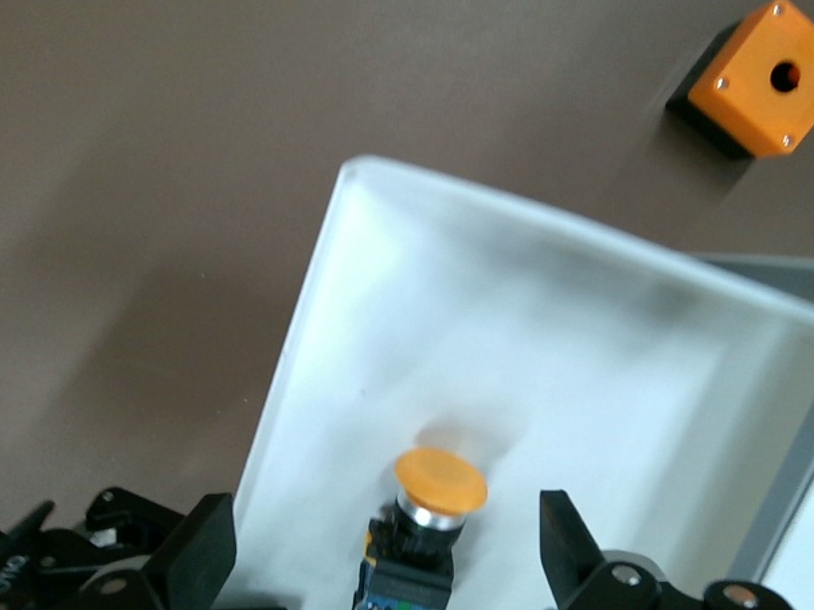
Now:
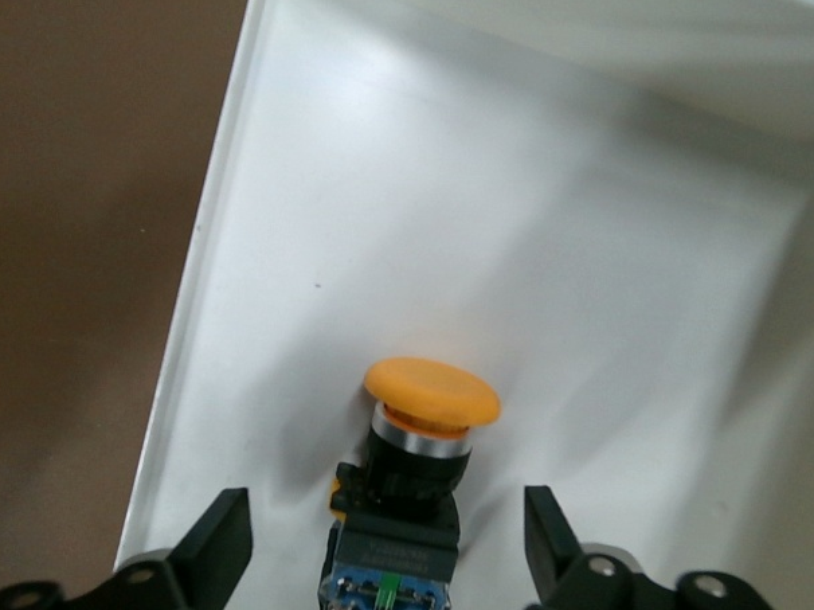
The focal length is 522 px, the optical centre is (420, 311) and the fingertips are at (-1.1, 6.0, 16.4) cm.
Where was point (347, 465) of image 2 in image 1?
[376, 521]
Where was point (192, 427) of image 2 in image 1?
[267, 486]
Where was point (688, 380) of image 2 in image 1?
[631, 469]
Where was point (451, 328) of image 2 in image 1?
[456, 428]
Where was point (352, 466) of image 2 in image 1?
[380, 522]
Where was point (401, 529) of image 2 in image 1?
[413, 573]
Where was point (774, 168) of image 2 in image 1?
[702, 325]
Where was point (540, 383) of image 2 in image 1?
[519, 469]
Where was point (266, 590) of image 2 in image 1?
[310, 602]
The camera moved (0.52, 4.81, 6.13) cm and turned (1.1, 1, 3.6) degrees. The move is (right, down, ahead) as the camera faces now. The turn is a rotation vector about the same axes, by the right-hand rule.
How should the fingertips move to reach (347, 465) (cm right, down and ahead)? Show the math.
Same point in image 1: (376, 521)
Lens distortion: small
Corrected for the turn = (376, 521) rotated by (-1.1, -1, -3.6) degrees = (380, 536)
Disparity in y = 536 - 465 = 71 px
Pixels from centre = 536 - 311 = 225 px
Depth = (focal length * move down - pixels from centre * move ahead) / disparity = (522 * 4.81 - 225 * 6.13) / 71 = (2510.82 - 1379.25) / 71 = 1131.57 / 71 = 15.9 cm
Right of the camera = (x - centre x) * depth / focal length = (347 - 420) * 15.9 / 522 = -2.2 cm
Down from the camera = (y - centre y) * depth / focal length = (465 - 311) * 15.9 / 522 = 4.7 cm
Offset = (right, down, depth) - fingertips = (-2.2, 4.7, 15.9) - (-1.1, 6.0, 16.4) = (-1.1, -1.3, -0.5) cm
Is that point where the fingertips would close? maybe
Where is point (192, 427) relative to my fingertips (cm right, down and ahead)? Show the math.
Same point in image 1: (267, 486)
Lens distortion: small
Corrected for the turn = (267, 486) rotated by (-1.1, -1, -3.6) degrees = (268, 508)
Disparity in y = 508 - 427 = 81 px
Pixels from centre = 508 - 311 = 197 px
Depth = (focal length * move down - pixels from centre * move ahead) / disparity = (522 * 4.81 - 197 * 6.13) / 81 = (2510.82 - 1207.61) / 81 = 1303.21 / 81 = 16.1 cm
Right of the camera = (x - centre x) * depth / focal length = (192 - 420) * 16.1 / 522 = -7.0 cm
Down from the camera = (y - centre y) * depth / focal length = (427 - 311) * 16.1 / 522 = 3.6 cm
Offset = (right, down, depth) - fingertips = (-7.0, 3.6, 16.1) - (-1.1, 6.0, 16.4) = (-5.9, -2.4, -0.3) cm
Is that point where the fingertips would close? no
